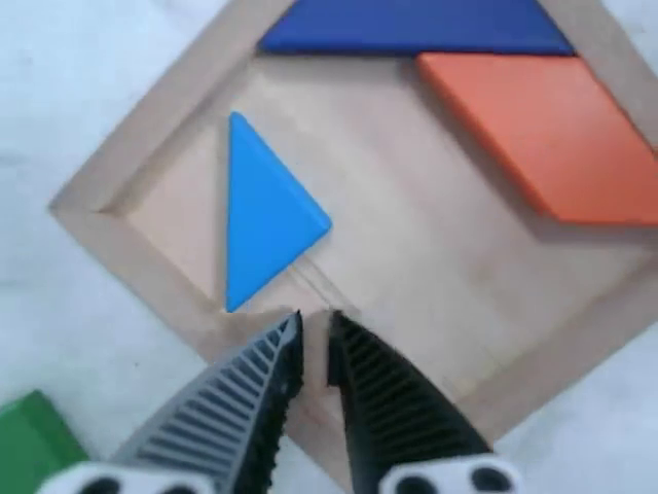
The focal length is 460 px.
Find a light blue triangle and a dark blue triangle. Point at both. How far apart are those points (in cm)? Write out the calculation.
Light blue triangle: pixel (266, 211), depth ≈ 11.1 cm
Dark blue triangle: pixel (411, 25), depth ≈ 9.8 cm
Offset in the image plane ≈ 5.0 cm
Depth offset = 11.1 - 9.8 = 1.3 cm
Distance = sqrt(offset in the image plane^2 + depth offset^2) = sqrt(5.0^2 + 1.3^2) = 5.2 cm
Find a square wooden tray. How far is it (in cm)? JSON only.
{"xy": [135, 257], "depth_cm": 12.1}
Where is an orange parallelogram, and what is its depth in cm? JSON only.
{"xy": [545, 135], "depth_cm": 10.2}
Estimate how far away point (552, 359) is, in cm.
12.1
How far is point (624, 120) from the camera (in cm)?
10.1
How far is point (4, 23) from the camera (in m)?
0.110
